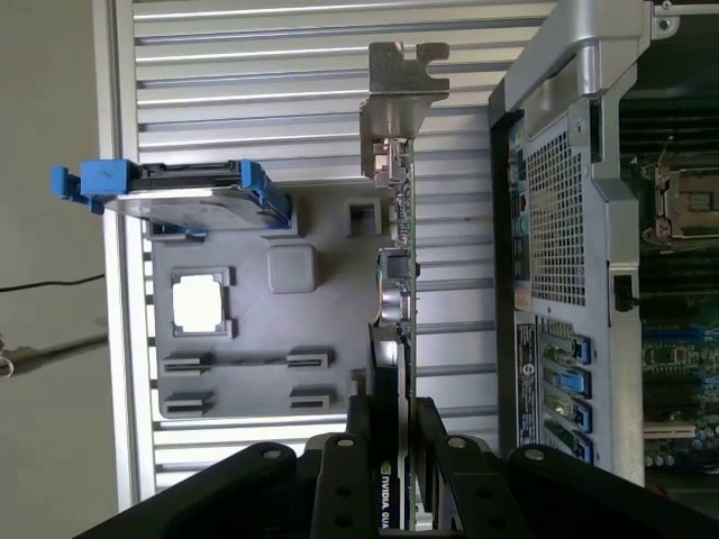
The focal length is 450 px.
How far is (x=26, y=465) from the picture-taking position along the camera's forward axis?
4.122 ft

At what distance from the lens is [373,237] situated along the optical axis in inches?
15.57

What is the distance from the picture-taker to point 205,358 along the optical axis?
0.39 metres

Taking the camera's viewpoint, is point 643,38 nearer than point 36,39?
Yes

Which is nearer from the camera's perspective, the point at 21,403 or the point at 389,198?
the point at 389,198

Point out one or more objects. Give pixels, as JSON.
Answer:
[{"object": "gpu", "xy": [394, 240]}]

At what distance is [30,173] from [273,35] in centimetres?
123.1

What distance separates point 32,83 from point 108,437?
104.1 cm

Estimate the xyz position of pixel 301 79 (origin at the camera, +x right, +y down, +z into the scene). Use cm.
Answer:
(-5.4, -17.9, 40.6)

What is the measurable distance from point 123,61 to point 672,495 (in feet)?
2.00

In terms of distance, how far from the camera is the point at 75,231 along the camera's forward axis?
1270mm

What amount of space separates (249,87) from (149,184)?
197 mm

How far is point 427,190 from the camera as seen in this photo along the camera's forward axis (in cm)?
40.5

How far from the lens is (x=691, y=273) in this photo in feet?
1.25

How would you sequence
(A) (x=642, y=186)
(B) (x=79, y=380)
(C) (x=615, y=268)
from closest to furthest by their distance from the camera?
(C) (x=615, y=268)
(A) (x=642, y=186)
(B) (x=79, y=380)

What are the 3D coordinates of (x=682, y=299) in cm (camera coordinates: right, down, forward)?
(28.1, 2.2, 38.3)

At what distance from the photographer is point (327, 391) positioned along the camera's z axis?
392 millimetres

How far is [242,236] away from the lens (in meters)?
0.40
